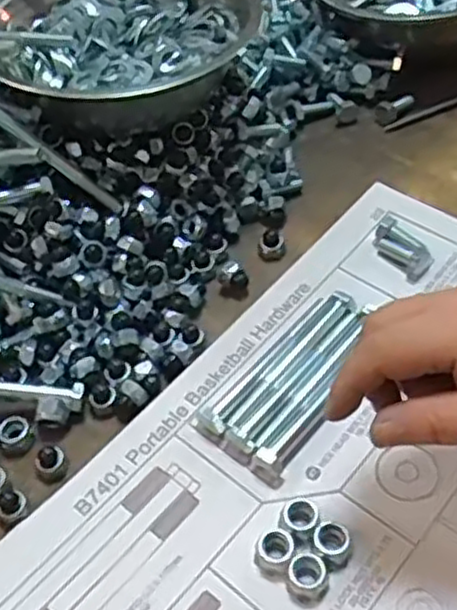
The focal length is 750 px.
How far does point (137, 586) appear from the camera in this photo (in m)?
0.356

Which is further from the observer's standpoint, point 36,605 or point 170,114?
point 170,114

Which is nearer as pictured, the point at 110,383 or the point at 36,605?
the point at 36,605

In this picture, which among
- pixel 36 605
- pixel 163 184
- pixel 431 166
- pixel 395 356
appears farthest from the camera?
pixel 431 166

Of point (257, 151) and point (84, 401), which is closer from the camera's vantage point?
point (84, 401)

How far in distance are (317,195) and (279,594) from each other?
0.923 feet

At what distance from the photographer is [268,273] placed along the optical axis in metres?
0.492

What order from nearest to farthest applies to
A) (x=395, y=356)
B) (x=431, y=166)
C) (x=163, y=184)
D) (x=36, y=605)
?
1. (x=395, y=356)
2. (x=36, y=605)
3. (x=163, y=184)
4. (x=431, y=166)

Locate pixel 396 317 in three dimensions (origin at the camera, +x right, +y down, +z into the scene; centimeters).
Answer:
(6.8, 0.5, 30.9)

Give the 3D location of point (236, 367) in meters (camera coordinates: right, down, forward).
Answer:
(0.004, 0.035, 0.427)

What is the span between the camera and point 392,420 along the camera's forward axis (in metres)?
0.303

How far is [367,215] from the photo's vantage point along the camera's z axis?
19.40 inches

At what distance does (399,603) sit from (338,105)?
367 millimetres

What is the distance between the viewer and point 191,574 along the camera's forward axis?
0.357 metres

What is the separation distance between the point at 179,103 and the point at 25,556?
0.291 metres

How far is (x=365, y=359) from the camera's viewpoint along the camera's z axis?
0.305 m

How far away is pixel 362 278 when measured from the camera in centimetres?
46.2

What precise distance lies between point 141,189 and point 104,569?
0.226m

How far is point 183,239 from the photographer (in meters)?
0.488

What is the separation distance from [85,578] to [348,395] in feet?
0.514

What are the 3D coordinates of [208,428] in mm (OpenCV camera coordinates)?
(-11, 66, 403)

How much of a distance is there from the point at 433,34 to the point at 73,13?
26.7 centimetres

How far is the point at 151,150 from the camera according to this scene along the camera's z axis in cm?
49.5
